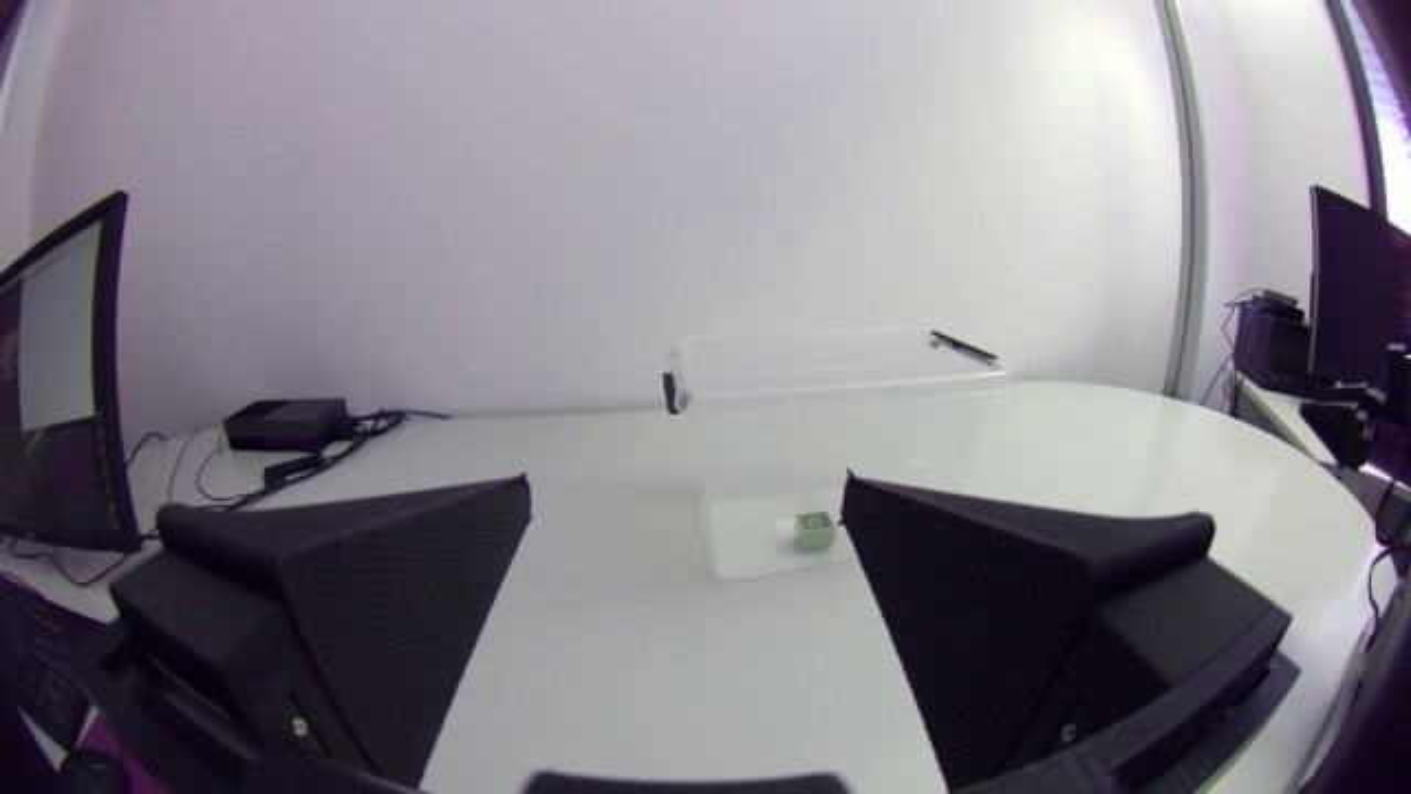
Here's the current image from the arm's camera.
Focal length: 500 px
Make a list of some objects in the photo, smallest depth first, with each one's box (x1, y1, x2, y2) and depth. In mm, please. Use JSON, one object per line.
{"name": "clear plastic box", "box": [670, 326, 1008, 580], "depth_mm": 340}
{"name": "small green box", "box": [796, 512, 836, 551], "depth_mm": 402}
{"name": "small black box", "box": [225, 399, 348, 452], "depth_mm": 610}
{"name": "black cable", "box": [203, 410, 410, 512], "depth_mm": 698}

